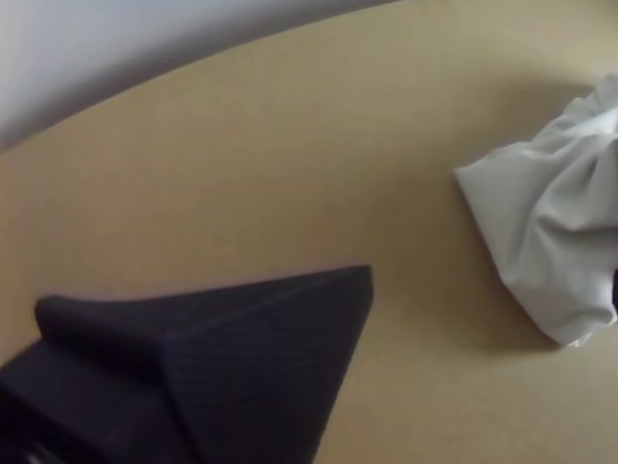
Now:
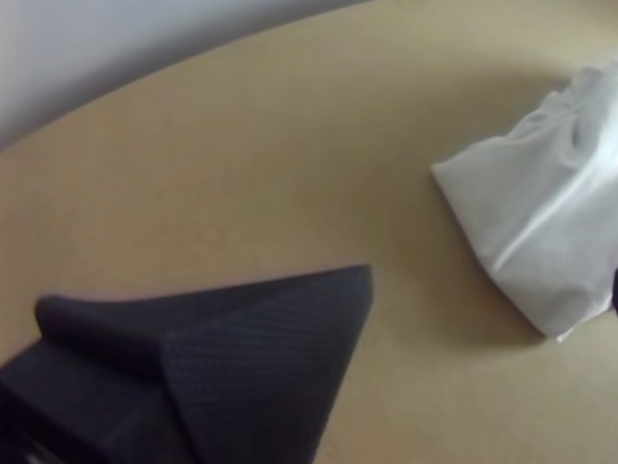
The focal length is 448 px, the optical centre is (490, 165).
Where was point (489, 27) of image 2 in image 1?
[509, 32]
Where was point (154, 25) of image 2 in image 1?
[172, 23]
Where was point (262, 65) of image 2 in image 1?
[282, 66]
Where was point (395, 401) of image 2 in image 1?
[411, 403]
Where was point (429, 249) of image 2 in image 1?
[447, 253]
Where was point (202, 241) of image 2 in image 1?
[220, 242]
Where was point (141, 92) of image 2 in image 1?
[159, 91]
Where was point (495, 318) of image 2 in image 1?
[508, 323]
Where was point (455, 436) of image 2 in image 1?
[468, 439]
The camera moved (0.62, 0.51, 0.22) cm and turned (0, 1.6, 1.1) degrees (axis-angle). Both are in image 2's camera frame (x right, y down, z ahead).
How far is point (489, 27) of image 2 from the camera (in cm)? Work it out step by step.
Match in image 1: (509, 32)
Lens distortion: small
Corrected for the turn = (509, 32) rotated by (0, -1.6, -1.1) degrees = (494, 32)
Disparity in x = 494 - 489 = 5 px, too small to triangulate
Depth: about 49.5 cm
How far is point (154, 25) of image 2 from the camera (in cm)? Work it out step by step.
Match in image 1: (172, 23)
Lens distortion: too large to triangulate
Depth: about 41.9 cm
